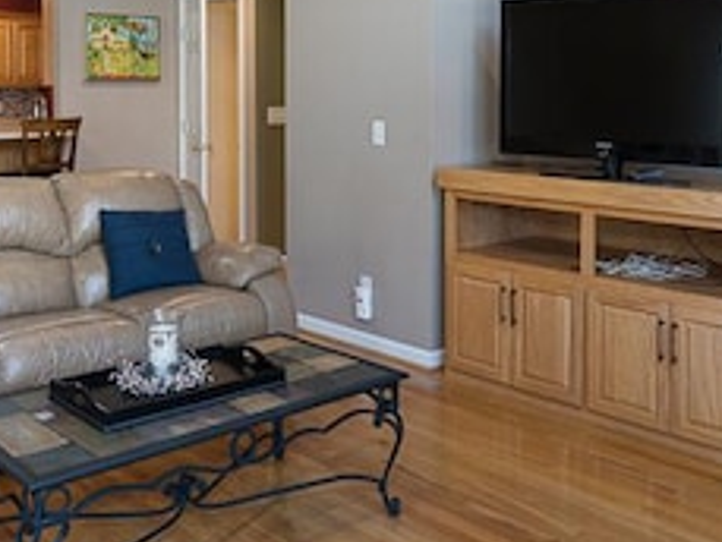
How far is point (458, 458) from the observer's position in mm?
3681

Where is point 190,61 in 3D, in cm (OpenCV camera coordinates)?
(-135, -168, 727)

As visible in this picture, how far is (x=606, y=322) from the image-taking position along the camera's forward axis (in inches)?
153

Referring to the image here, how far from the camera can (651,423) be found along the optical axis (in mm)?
3804

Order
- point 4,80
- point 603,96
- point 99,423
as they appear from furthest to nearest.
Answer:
point 4,80 → point 603,96 → point 99,423

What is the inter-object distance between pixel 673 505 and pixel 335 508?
113cm

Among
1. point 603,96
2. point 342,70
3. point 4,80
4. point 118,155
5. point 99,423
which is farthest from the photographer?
point 4,80

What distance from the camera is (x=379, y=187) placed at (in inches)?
188

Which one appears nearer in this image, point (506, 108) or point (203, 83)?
point (506, 108)

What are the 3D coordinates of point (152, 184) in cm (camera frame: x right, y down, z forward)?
(-96, -42, 433)

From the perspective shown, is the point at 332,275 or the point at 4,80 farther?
the point at 4,80

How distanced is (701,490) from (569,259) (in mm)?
1207

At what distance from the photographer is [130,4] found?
6933mm

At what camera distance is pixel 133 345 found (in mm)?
3655

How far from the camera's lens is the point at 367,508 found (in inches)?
128

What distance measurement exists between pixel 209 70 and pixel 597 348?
4356 millimetres

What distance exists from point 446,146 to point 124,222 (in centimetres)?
154

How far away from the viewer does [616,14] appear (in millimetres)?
3874

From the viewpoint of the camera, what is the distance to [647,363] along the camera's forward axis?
3.78 m

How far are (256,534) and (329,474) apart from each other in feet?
1.53

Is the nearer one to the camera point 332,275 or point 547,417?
point 547,417

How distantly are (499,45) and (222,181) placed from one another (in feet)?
11.3

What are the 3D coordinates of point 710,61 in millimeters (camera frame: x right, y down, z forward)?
(1385, -838, 3614)
